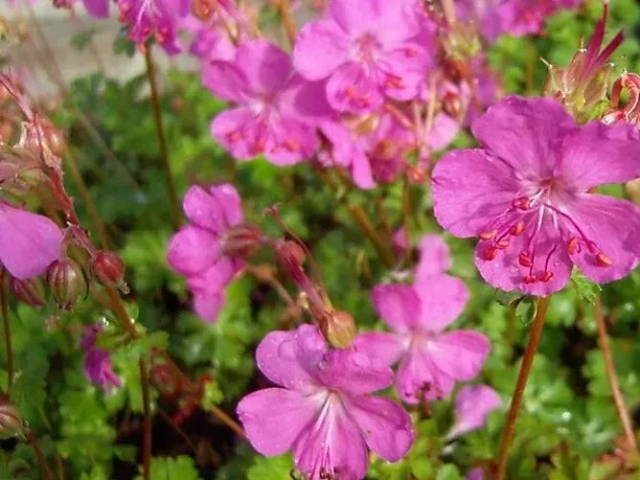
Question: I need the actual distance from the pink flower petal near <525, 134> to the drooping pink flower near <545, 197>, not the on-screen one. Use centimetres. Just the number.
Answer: 1.1

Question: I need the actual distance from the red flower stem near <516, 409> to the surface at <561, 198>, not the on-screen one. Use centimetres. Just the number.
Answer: 3.2

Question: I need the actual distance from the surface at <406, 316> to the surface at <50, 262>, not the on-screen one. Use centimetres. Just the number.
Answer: 6.0

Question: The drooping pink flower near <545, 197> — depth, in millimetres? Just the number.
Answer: 148

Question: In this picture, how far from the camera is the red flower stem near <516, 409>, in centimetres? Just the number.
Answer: 16.4

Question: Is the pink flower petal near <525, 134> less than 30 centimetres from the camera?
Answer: Yes

